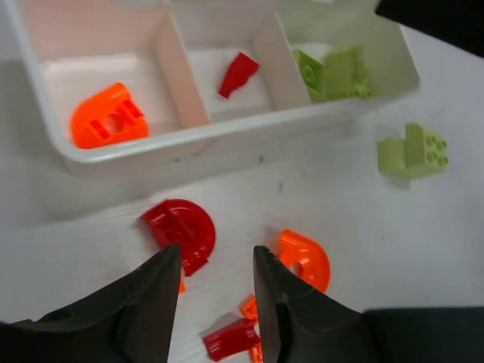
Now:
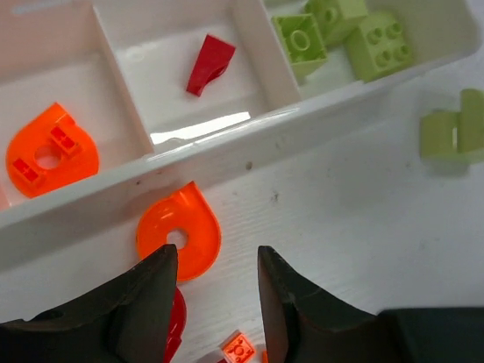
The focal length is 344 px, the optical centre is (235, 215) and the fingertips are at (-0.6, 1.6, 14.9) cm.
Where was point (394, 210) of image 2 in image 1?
[362, 209]
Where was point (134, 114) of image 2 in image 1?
[194, 97]
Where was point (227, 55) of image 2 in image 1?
[252, 70]
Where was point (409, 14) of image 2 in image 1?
[371, 68]
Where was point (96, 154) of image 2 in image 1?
[150, 129]
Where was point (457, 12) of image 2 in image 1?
[406, 66]
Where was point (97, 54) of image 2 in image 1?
[152, 53]
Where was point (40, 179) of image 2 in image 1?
[110, 138]
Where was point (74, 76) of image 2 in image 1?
[133, 66]
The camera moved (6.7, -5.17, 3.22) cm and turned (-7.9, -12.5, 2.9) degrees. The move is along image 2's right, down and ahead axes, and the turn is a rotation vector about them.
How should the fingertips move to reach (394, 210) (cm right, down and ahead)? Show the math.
Same point in image 1: (362, 209)
Lens distortion: small
Corrected for the turn = (362, 209) rotated by (7.9, 12.5, -2.9) degrees = (457, 148)
Disparity in x = 457 - 394 = 63 px
Pixels from centre = 457 - 235 = 222 px
Depth = (focal length × move right - pixels from centre × move ahead) / disparity = (344 × 6.7 - 222 × 3.22) / 63 = (2304.8 - 714.84) / 63 = 1589.96 / 63 = 25.2 cm
Right of the camera = (x - centre x) × depth / focal length = (394 - 235) × 25.2 / 344 = 11.6 cm
Down from the camera = (y - centre y) × depth / focal length = (210 - 215) × 25.2 / 344 = -0.4 cm
Offset = (right, down, depth) - fingertips = (11.6, -0.4, 25.2) - (-0.6, 1.6, 14.9) = (12.2, -2.0, 10.3) cm
Between the fingers? no
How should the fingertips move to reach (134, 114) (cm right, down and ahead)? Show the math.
Same point in image 1: (194, 97)
Lens distortion: small
Corrected for the turn = (194, 97) rotated by (7.9, 12.5, -2.9) degrees = (262, 42)
Disparity in x = 262 - 134 = 128 px
Pixels from centre = 262 - 235 = 27 px
Depth = (focal length × move right - pixels from centre × move ahead) / disparity = (344 × 6.7 - 27 × 3.22) / 128 = (2304.8 - 86.94) / 128 = 2217.86 / 128 = 17.3 cm
Right of the camera = (x - centre x) × depth / focal length = (134 - 235) × 17.3 / 344 = -5.1 cm
Down from the camera = (y - centre y) × depth / focal length = (114 - 215) × 17.3 / 344 = -5.1 cm
Offset = (right, down, depth) - fingertips = (-5.1, -5.1, 17.3) - (-0.6, 1.6, 14.9) = (-4.5, -6.7, 2.4) cm
Between the fingers? no
